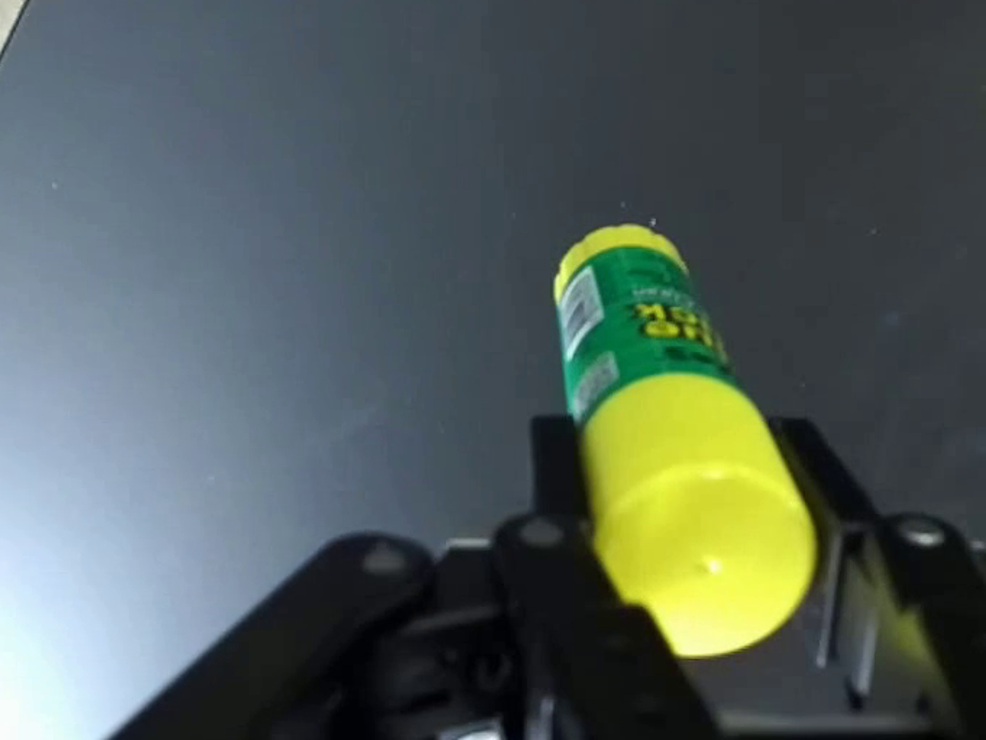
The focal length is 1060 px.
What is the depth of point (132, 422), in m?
0.395
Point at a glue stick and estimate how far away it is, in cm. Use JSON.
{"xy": [695, 503], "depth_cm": 13.8}
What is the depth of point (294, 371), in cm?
39.4
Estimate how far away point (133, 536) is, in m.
0.415
